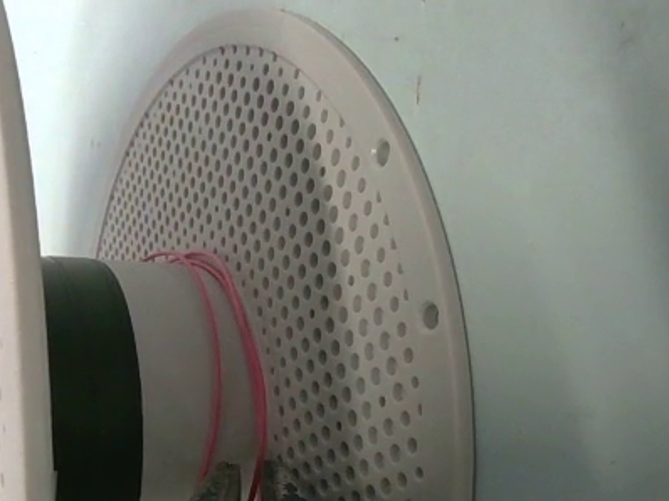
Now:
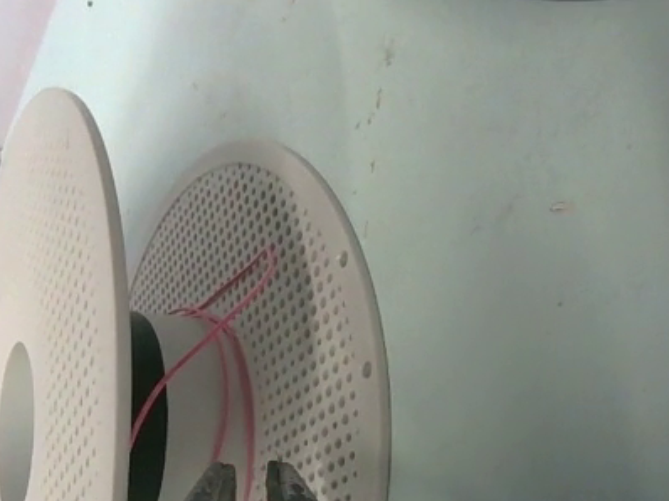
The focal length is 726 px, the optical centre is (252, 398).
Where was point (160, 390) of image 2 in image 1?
[130, 362]
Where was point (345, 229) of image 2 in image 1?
[382, 105]
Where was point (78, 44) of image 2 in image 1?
out of view
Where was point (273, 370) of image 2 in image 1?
[284, 327]
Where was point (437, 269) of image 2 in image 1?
[550, 138]
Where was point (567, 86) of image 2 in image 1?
out of view
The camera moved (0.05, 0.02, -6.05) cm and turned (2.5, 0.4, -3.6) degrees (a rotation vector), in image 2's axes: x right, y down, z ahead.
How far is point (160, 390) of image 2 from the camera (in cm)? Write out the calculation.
Same point in image 1: (130, 362)
Lens distortion: small
Without the rotation = (130, 362) rotated by (-2.5, -0.4, 3.6) degrees = (126, 386)
Disparity in x = 126 - 160 = -34 px
Pixels from centre = 126 - 252 = -126 px
Depth = (focal length * move right - pixels from centre * move ahead) / disparity = (726 * 0.05 - (-126) * (-6.05)) / (-34) = (36.3 - 762.3) / (-34) = -726 / (-34) = 21.4 cm
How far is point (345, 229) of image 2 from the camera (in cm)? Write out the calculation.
Same point in image 1: (382, 105)
Lens distortion: small
Without the rotation = (382, 105) rotated by (-2.5, -0.4, 3.6) degrees = (392, 150)
Disparity in y = 150 - 229 = -79 px
Pixels from centre = 150 - 398 = -248 px
Depth = (focal length * move down - pixels from centre * move ahead) / disparity = (726 * 0.02 - (-248) * (-6.05)) / (-79) = (14.52 - 1500.4) / (-79) = -1485.88 / (-79) = 18.8 cm
